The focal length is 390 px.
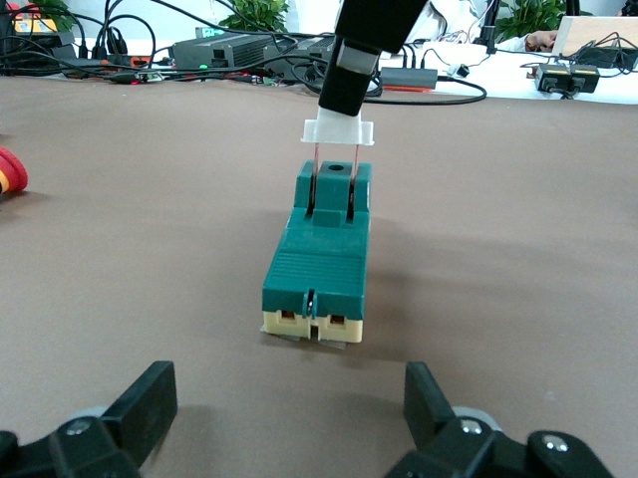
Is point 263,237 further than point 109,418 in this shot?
Yes

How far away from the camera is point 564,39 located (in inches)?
43.50

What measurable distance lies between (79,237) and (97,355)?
11.2cm

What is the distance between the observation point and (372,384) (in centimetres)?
15.4

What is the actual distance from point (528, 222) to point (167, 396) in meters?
0.245

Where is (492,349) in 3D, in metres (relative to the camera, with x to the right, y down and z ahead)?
(0.076, 0.047, 0.170)

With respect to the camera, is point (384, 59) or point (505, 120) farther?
point (384, 59)

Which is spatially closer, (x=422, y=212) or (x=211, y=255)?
(x=211, y=255)

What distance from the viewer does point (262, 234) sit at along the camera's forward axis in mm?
249

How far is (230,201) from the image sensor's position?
0.943ft

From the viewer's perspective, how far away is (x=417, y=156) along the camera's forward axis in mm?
368

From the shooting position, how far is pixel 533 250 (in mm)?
235

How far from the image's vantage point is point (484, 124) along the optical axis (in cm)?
45.9

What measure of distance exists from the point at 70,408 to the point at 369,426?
112mm

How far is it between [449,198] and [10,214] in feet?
1.043

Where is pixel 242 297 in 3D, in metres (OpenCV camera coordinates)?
(-0.041, 0.028, 0.198)

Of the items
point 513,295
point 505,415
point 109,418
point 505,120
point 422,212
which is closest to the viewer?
point 109,418

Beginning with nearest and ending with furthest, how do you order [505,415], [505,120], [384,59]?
[505,415] → [505,120] → [384,59]

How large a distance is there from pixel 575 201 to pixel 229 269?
26.1 cm

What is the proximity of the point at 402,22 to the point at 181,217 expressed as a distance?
0.186 m

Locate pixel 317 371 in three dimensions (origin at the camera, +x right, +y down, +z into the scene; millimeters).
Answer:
(-2, 53, 159)

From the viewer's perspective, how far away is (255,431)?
13.7 cm

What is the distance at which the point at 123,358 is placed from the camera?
0.164 m
